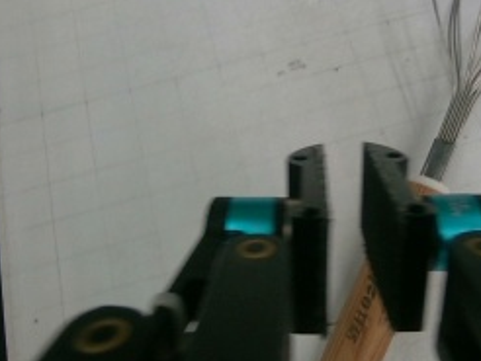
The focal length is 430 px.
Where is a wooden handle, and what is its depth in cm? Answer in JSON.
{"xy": [364, 332], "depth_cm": 16.5}
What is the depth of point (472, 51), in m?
0.223
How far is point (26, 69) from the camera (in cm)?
22.6
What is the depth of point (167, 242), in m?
0.197
